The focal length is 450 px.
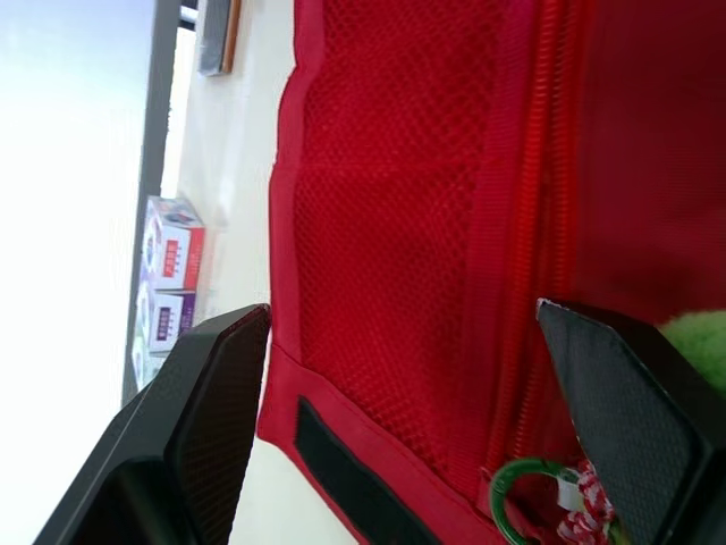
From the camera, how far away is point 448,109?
0.389 ft

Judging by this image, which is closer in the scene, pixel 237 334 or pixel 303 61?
pixel 237 334

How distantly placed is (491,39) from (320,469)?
166 millimetres

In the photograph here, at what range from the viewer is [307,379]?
19.1 cm

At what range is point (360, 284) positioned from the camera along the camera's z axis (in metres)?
0.156

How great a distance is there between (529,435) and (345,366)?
0.260 feet

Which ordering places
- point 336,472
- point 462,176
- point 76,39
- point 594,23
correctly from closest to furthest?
1. point 594,23
2. point 462,176
3. point 336,472
4. point 76,39

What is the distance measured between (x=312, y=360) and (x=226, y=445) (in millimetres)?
115

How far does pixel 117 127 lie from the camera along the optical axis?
53.5 centimetres

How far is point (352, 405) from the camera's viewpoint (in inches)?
6.39

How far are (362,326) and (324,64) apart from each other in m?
0.106

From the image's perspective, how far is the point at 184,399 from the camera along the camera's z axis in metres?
0.063

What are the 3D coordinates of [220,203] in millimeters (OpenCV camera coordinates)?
(-107, -53, 331)

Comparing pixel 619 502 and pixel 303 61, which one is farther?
pixel 303 61

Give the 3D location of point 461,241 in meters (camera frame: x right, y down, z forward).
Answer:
(0.024, -0.009, 0.113)

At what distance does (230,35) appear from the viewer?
1.038 ft

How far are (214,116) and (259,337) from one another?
0.305m

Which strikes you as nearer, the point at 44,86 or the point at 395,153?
the point at 395,153

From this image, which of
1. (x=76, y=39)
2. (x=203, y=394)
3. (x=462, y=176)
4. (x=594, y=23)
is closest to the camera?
(x=203, y=394)

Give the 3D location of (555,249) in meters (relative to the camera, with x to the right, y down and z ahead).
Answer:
(0.041, -0.006, 0.095)

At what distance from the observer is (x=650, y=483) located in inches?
2.51

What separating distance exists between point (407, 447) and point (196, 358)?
85 millimetres

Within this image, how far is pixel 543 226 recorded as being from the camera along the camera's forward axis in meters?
0.096
